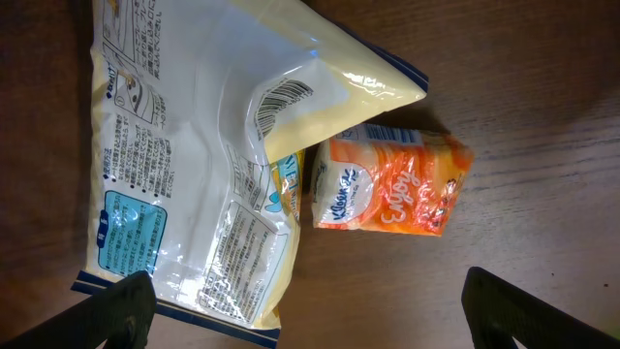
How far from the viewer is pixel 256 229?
150 millimetres

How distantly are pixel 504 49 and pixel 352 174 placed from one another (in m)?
0.096

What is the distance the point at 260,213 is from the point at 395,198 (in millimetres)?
69

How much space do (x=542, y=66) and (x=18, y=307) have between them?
377mm

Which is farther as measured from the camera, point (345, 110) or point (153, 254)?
point (153, 254)

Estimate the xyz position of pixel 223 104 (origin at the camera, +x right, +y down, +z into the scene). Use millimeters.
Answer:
(-28, -23, 100)

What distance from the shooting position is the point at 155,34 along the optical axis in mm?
99

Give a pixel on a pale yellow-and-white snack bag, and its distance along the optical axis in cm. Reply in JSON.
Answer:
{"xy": [185, 184], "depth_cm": 15.4}

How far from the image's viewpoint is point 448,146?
15.5cm

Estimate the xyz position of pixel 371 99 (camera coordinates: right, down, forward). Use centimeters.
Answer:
(2.2, -2.7, 11.2)

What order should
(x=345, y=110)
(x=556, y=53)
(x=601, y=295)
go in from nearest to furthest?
1. (x=345, y=110)
2. (x=556, y=53)
3. (x=601, y=295)

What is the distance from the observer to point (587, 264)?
234 mm

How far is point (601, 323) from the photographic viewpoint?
0.897ft

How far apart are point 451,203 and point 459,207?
0.144 ft

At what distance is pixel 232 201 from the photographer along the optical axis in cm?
15.1

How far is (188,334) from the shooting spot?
0.851 ft

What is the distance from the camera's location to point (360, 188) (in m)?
0.155

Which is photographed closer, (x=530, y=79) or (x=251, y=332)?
(x=530, y=79)

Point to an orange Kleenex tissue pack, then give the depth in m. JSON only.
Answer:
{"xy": [387, 184], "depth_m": 0.157}

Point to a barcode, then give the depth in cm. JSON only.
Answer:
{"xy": [286, 101], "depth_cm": 11.0}
